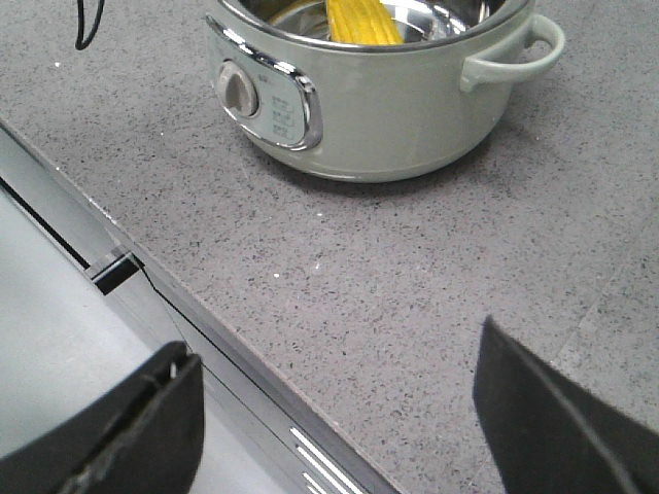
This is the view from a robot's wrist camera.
The lateral correction needed for the yellow corn cob at (357, 21) is to the right.
Pointing the fingers straight at the knob at (237, 92) calls for a shift of 6.5 centimetres left and 4.1 centimetres up.
Projected onto the approach axis, the distance from the fingertips to the yellow corn cob at (357, 21) comes to 31.6 centimetres.
The left-right offset of the pot at (342, 112) with respect to the end effector is 0.6 centimetres right.
In the gripper frame, the vertical correction needed to align with the pot at (342, 112) is 3.0 centimetres up.
